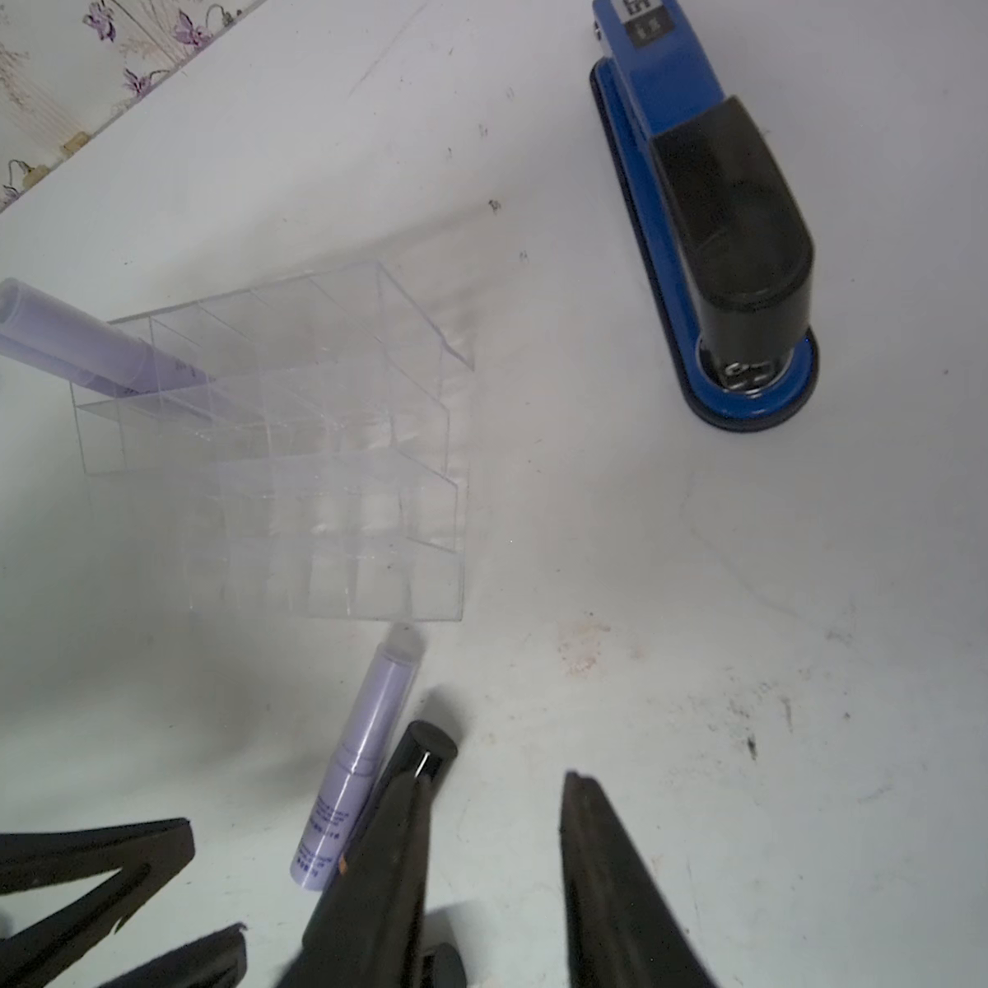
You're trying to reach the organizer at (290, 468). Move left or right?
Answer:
left
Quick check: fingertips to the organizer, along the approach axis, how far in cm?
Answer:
16.8
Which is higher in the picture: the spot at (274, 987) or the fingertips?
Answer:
the fingertips
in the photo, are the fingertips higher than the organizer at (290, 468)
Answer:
no
